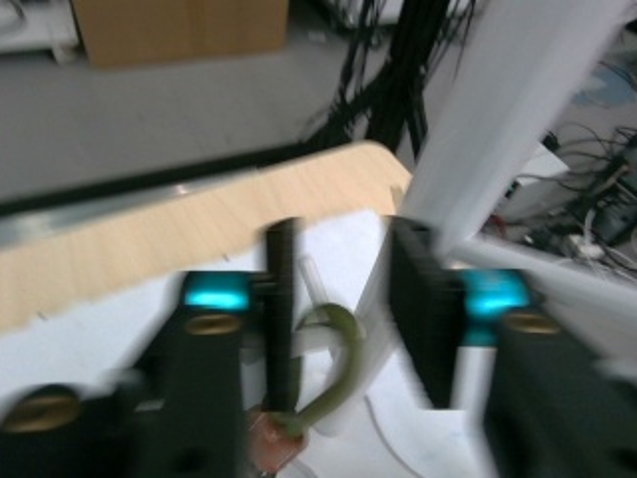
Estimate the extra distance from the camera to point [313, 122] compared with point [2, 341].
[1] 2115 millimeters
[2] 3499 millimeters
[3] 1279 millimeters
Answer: 3
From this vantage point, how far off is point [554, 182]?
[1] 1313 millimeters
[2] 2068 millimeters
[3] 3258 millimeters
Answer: 1
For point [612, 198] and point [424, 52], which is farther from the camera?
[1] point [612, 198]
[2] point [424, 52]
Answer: 1
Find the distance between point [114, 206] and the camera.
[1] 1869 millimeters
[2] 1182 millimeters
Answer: 2
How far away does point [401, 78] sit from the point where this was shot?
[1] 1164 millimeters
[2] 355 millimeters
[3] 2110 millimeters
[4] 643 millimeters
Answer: 1
